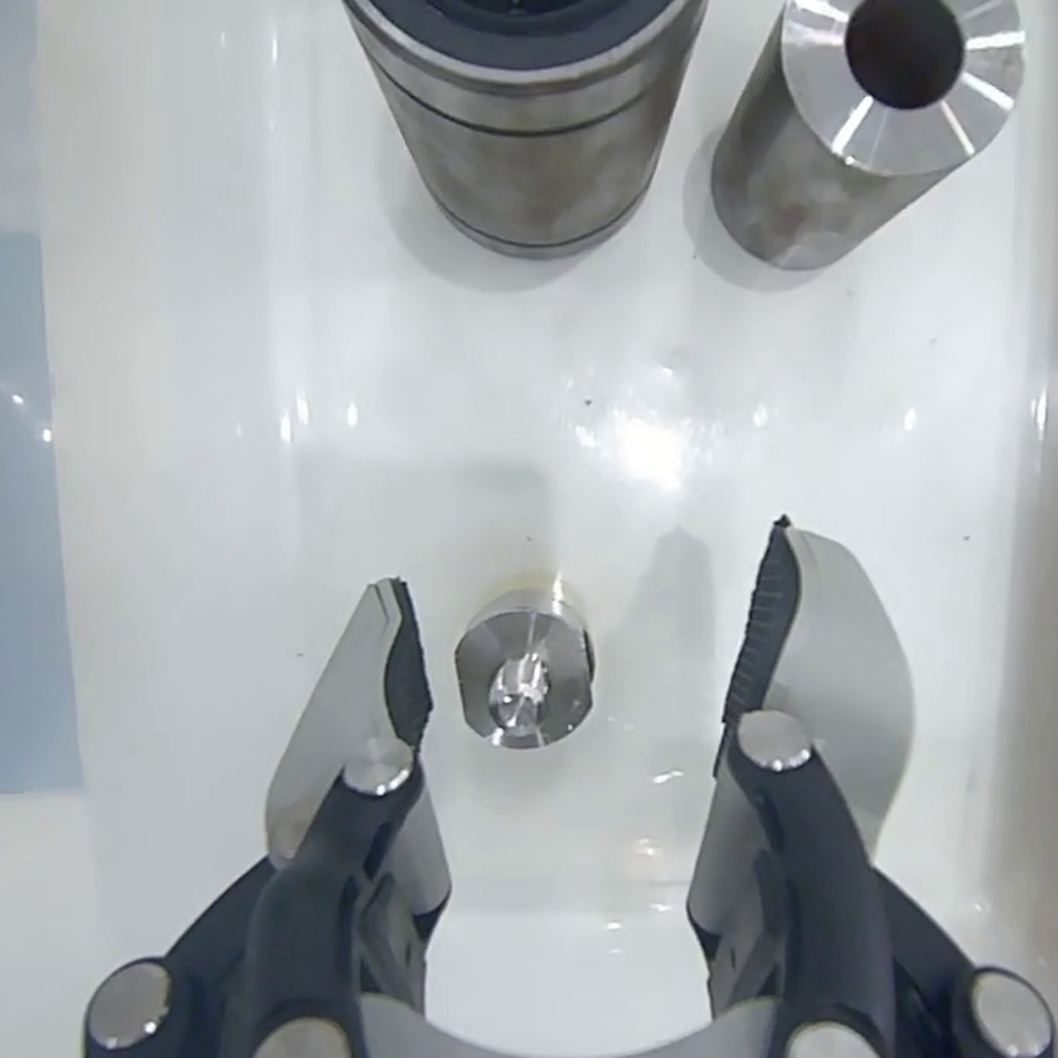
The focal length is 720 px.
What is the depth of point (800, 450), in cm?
15.9
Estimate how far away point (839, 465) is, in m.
0.160
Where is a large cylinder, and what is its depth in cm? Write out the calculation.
Location: (886, 72)
Edges: (764, 52), (976, 152)
Size in pixels = √((976 − 764)² + (152 − 52)²) = 234 px
Physical size ≈ 3.5 cm
Distance = focal length × physical size / size in pixels = 720 × 3.5 / 234 = 10.8 cm
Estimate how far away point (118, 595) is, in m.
0.157
